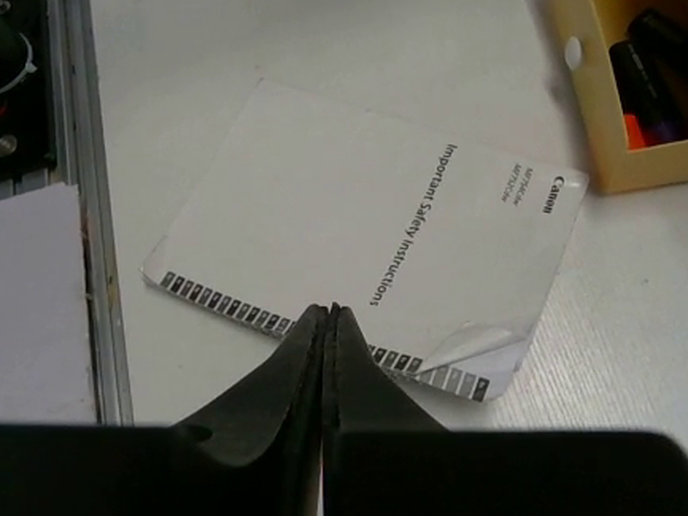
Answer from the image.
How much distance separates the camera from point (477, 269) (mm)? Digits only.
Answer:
393
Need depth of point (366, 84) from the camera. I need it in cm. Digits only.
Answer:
47.4
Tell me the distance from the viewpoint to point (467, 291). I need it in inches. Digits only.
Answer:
15.1
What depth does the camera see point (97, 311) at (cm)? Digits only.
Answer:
44.2
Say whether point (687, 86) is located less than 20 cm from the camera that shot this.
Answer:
No.
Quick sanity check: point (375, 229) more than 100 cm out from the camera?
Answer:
No.
